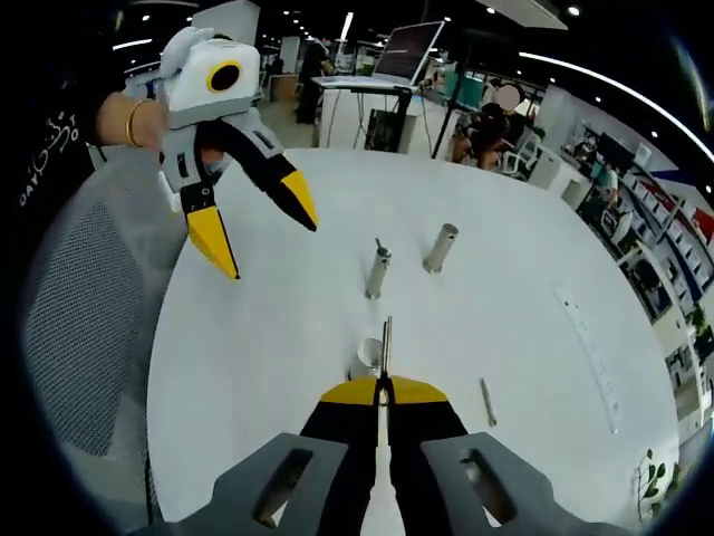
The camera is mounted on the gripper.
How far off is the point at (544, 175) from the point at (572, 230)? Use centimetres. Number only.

282.5

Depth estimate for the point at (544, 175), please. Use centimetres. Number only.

240.6

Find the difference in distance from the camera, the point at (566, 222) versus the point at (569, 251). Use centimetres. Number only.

12.6

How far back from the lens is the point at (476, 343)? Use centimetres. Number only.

23.3

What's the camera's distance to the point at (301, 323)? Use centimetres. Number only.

21.6

